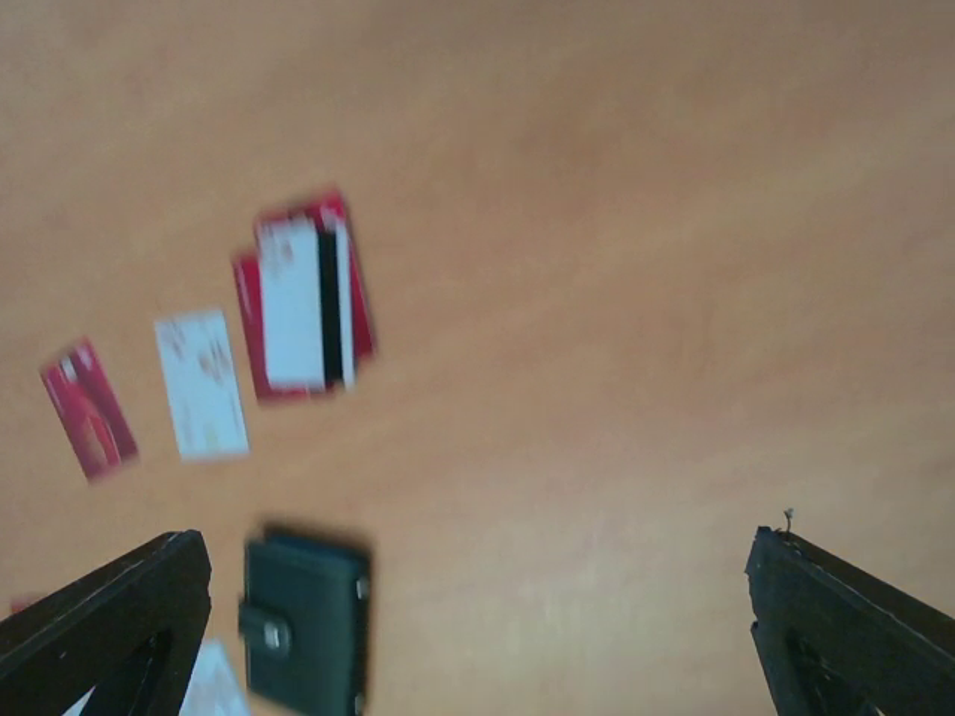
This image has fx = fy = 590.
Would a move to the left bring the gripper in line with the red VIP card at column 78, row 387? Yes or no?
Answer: yes
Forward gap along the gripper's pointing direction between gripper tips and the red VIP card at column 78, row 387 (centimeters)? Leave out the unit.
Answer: 27
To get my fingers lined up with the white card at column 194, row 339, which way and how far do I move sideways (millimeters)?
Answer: 172 to the left
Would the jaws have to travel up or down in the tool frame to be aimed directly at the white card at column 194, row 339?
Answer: down
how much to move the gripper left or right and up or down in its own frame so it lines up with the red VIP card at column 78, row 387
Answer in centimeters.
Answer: 27 to the left; 12 down
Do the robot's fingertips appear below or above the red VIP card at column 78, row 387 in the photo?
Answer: below
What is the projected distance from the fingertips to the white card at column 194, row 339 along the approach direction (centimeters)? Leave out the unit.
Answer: 25
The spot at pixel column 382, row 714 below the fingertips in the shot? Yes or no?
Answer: yes
